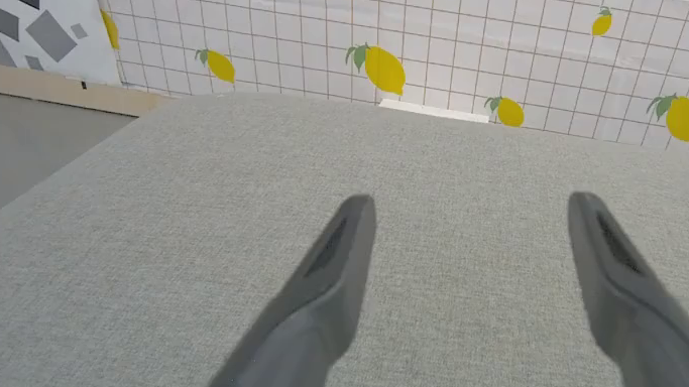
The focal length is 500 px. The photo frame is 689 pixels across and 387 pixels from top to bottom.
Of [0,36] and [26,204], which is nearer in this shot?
[26,204]

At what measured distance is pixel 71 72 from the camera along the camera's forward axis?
3.912ft

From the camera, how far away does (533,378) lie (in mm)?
215

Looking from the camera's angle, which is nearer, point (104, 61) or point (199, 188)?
point (199, 188)

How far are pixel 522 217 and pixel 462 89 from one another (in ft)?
2.170

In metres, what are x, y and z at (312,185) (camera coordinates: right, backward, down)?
(-0.021, -0.348, -0.006)

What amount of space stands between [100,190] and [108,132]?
85.5cm

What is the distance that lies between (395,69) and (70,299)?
30.04 inches

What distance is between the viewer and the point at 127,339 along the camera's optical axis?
25.3cm

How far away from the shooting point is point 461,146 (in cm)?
39.5

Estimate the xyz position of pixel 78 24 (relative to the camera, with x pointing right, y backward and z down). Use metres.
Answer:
(-0.533, -1.108, -0.346)

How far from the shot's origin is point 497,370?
8.67 inches

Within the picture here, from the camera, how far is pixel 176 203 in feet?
1.124

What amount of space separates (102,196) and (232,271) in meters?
0.126

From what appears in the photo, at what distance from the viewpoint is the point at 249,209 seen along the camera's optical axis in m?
0.331

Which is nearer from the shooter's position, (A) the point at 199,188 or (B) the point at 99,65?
(A) the point at 199,188

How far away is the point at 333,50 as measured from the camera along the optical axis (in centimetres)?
96.2

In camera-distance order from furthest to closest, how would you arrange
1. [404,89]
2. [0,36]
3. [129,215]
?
[0,36] → [404,89] → [129,215]

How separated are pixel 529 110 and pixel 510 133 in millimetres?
534

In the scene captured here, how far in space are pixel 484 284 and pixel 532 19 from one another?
0.699m

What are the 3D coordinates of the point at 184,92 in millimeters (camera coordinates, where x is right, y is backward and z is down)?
(-331, -1127, -217)

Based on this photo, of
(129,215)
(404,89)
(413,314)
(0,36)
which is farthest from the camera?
(0,36)

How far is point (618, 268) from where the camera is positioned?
0.254 ft
